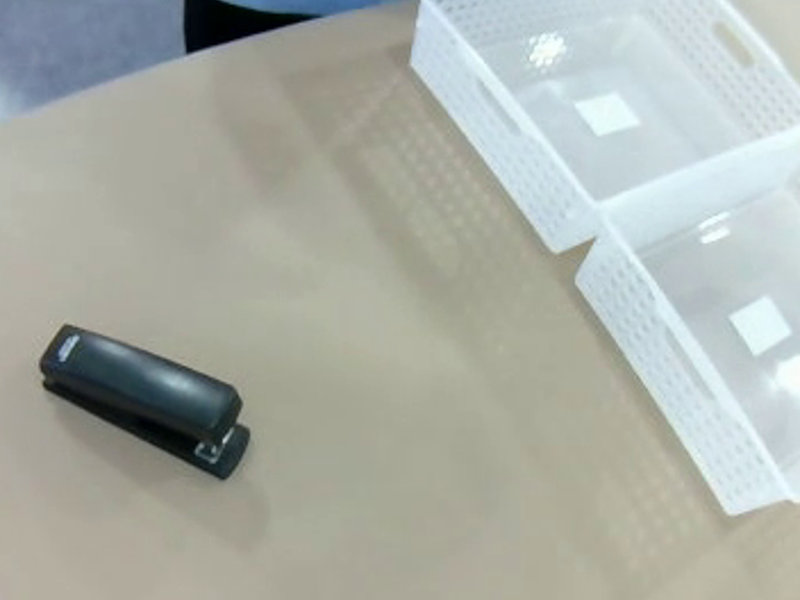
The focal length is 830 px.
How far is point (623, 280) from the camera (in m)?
0.49
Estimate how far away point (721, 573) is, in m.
0.49
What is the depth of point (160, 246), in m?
0.50
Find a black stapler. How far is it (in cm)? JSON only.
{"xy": [185, 410], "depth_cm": 40.4}
